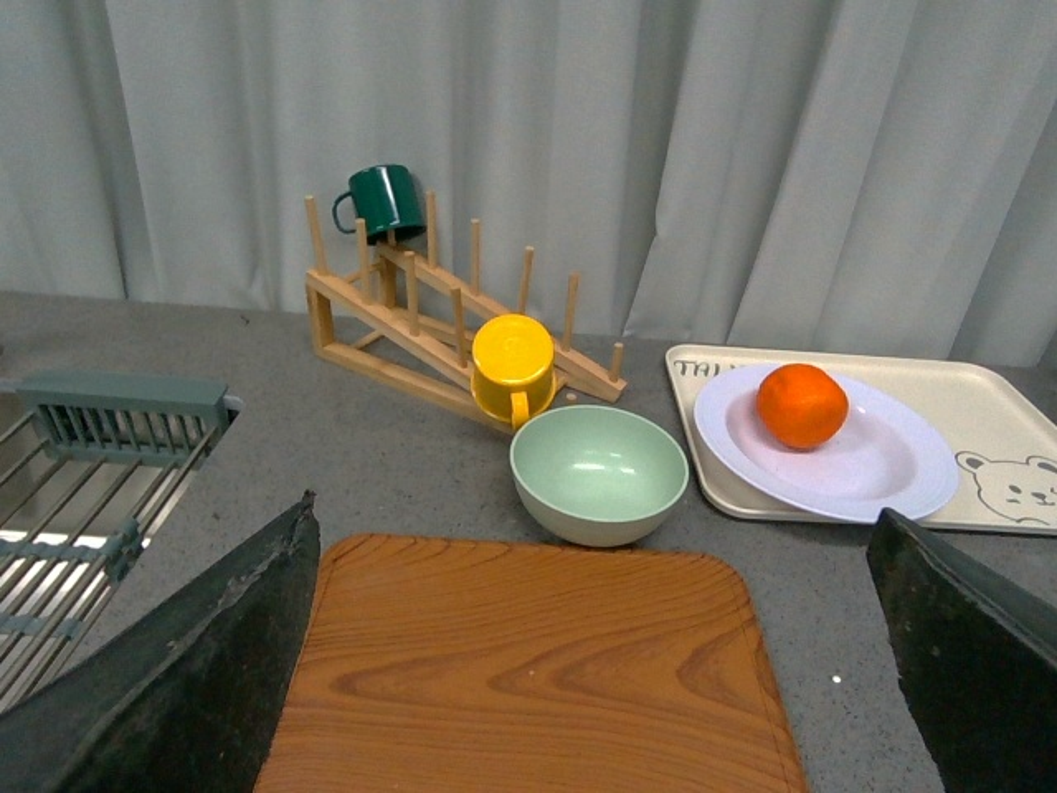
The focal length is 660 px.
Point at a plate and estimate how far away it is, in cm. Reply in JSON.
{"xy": [876, 479], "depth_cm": 59.3}
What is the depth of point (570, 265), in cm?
74.3
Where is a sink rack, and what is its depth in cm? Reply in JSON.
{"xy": [83, 479], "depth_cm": 62.6}
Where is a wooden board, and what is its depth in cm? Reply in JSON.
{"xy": [529, 678], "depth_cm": 39.9}
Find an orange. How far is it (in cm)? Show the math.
Location: (803, 405)
Endpoints: (770, 374), (831, 436)
Size in the image = √((831 - 770)² + (436 - 374)²) = 87 px
True size ≈ 7.7 cm
Distance = focal length × true size / size in the image = 660 × 7.7 / 87 = 58.4 cm
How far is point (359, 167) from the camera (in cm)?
71.3
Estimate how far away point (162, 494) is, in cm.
58.2
